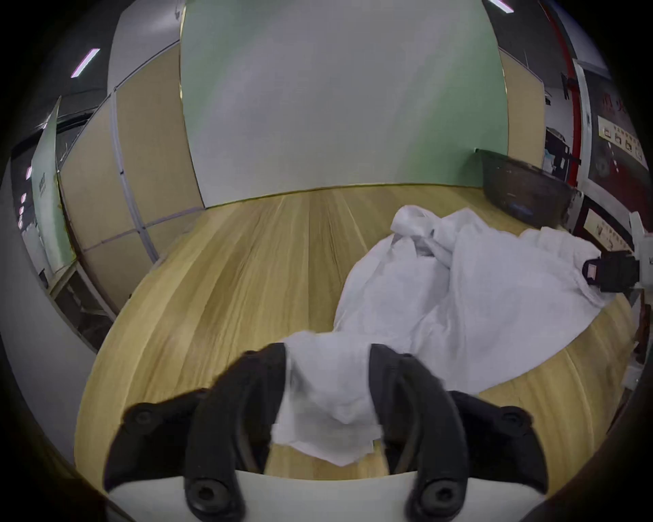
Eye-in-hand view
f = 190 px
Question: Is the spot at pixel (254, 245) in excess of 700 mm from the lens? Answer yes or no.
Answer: No.

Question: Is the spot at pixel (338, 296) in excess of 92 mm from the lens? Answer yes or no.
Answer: Yes.

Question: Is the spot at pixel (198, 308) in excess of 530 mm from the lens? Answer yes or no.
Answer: No.

